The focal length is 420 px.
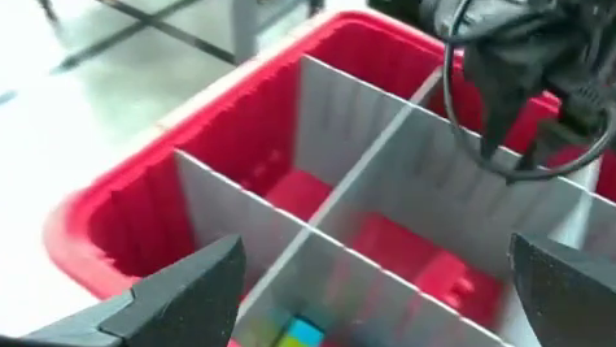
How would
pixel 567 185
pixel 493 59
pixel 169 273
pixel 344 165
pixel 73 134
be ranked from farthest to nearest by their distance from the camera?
pixel 73 134 → pixel 344 165 → pixel 567 185 → pixel 493 59 → pixel 169 273

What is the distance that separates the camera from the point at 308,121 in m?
0.502

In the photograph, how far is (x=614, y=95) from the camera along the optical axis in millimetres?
252

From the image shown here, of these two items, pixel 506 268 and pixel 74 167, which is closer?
pixel 506 268

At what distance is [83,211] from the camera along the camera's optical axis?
305 millimetres

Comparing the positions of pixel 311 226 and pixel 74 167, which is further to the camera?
pixel 74 167

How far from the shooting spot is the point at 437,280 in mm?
476

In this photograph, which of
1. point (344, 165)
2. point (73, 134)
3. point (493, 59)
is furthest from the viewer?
point (73, 134)

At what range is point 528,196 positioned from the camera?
40.9 cm

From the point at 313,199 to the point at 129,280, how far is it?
30.6 cm

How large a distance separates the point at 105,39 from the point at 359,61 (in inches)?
77.71

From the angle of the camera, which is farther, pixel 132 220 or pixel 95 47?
pixel 95 47

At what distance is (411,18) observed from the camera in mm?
2260

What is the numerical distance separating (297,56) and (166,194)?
0.650 feet

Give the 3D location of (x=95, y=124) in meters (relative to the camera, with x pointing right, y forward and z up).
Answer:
(-0.838, 1.733, 0.195)

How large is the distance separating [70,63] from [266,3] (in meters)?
1.012

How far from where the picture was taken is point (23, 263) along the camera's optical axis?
132.5cm

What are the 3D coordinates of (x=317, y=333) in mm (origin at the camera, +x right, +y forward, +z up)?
(10, 420, -160)

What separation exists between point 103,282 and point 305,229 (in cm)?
13.7

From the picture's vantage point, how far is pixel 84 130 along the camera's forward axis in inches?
67.22

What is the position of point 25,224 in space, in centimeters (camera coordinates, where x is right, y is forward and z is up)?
(-90.3, 141.4, -16.3)

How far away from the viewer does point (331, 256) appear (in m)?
0.328

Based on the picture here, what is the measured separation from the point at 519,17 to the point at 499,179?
0.216m
